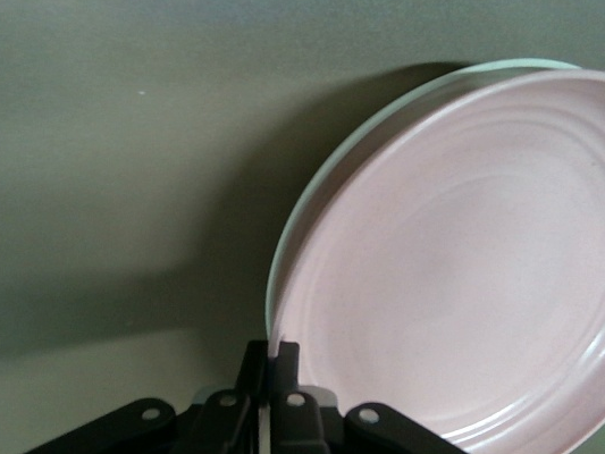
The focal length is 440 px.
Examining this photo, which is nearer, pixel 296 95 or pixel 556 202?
pixel 296 95

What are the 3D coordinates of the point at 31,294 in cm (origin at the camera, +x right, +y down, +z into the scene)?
(-10.4, 2.6, 16.8)

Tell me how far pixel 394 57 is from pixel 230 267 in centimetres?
10.7

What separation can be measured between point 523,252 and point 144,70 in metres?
0.176

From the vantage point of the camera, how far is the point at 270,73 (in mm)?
157

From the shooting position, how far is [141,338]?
0.626 feet

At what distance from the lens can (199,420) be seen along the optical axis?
11.1cm

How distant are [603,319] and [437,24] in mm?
167

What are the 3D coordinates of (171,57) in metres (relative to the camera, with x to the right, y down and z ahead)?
(-0.044, -0.057, 0.145)

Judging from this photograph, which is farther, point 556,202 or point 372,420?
point 556,202

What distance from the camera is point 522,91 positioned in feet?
0.495

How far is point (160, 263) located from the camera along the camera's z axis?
178 mm

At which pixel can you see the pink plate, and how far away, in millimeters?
(478, 280), 201 millimeters

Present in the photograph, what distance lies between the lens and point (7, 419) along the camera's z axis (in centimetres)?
19.0

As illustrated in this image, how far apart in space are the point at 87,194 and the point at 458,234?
14.8 centimetres

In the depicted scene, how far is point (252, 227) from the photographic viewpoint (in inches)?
7.18

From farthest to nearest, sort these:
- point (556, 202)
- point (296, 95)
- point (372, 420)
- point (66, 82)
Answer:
point (556, 202) → point (296, 95) → point (66, 82) → point (372, 420)

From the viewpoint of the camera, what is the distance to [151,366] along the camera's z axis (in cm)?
19.9
